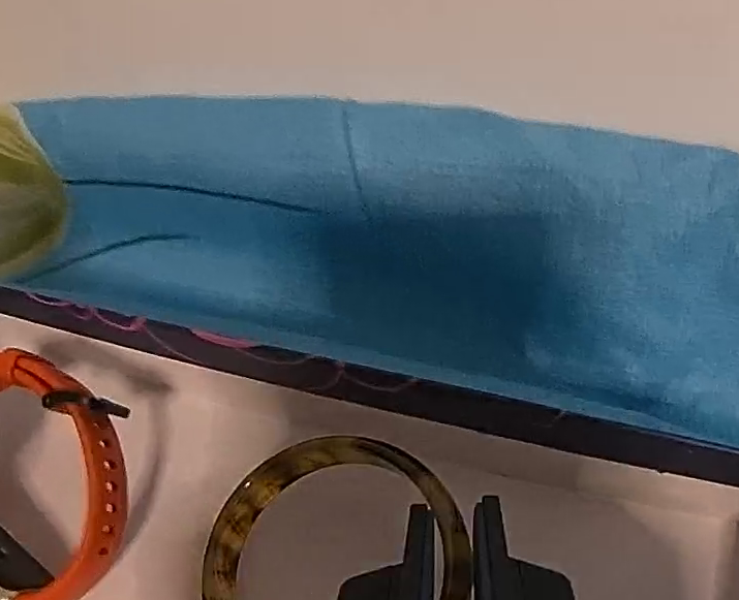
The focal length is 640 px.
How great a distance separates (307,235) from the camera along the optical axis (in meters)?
0.21

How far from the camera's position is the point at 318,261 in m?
0.21

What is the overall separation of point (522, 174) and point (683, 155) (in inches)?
1.90

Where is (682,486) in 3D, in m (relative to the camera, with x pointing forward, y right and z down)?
(0.126, 0.071, 0.042)

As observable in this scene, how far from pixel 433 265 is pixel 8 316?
0.485ft

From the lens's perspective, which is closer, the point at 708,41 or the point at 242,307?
the point at 708,41

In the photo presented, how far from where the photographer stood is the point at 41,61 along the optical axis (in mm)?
242

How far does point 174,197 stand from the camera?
23.1 cm

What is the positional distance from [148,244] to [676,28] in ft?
0.68

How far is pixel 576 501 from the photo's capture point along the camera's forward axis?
14.0cm

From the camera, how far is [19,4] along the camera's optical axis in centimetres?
22.3

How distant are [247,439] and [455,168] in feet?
0.32

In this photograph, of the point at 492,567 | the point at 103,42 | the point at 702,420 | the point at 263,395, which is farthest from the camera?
the point at 103,42

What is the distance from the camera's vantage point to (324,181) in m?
0.20

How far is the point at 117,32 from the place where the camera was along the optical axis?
21.9cm

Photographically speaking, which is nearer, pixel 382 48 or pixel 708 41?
pixel 708 41

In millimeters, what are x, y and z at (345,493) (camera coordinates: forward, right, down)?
(152, -6, 48)

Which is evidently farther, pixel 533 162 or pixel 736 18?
pixel 533 162

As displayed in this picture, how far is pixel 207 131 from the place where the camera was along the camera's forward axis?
0.22 metres

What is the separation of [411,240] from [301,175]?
43 millimetres

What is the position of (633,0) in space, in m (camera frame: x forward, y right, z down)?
(0.147, 0.068, -0.083)

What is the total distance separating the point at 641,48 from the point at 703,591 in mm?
144

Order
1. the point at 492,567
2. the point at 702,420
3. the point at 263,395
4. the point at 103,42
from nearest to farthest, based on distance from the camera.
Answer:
the point at 492,567 < the point at 263,395 < the point at 702,420 < the point at 103,42
